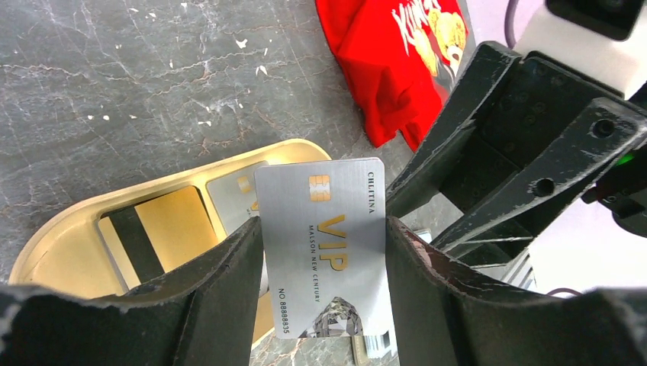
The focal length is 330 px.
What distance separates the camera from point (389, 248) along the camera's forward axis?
13.2 centimetres

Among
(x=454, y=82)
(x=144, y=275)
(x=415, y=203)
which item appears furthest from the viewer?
(x=454, y=82)

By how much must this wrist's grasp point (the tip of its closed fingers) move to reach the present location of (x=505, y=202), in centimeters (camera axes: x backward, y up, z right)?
(-0.7, 1.0, 8.6)

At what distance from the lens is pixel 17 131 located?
0.507 feet

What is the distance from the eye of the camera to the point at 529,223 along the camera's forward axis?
0.179 metres

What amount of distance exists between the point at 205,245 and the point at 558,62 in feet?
0.706

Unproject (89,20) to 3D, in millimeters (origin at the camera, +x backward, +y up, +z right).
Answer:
(-183, 92, -134)

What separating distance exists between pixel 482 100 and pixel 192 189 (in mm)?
171

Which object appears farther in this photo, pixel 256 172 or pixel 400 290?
pixel 256 172

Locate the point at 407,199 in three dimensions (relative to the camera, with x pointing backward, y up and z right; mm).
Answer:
(-188, -9, 45)

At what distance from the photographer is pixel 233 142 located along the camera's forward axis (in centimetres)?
23.7

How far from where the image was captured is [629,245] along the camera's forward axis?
0.604m

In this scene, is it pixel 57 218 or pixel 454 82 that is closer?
pixel 57 218

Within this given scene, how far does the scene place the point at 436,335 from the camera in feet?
0.251

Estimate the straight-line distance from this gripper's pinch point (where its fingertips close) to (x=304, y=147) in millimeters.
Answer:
99

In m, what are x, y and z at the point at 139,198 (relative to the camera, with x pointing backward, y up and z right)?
(-0.177, -0.008, -0.102)

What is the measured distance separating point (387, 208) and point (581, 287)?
0.724m

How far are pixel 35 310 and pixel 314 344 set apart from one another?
0.833ft

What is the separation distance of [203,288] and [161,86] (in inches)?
6.87

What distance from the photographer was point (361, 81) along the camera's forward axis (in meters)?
0.326

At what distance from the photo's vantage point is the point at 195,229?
0.197 m

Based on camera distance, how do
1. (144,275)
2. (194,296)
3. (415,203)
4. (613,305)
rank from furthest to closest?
(415,203) → (144,275) → (194,296) → (613,305)

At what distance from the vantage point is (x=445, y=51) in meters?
0.535

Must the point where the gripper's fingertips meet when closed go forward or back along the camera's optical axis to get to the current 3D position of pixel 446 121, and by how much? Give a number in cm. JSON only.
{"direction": "forward", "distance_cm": 3.0}

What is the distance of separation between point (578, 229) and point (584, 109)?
65.4 centimetres

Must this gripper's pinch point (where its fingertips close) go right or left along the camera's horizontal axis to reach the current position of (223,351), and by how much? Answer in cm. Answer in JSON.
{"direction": "left", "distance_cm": 2.5}

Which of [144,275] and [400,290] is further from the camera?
[144,275]
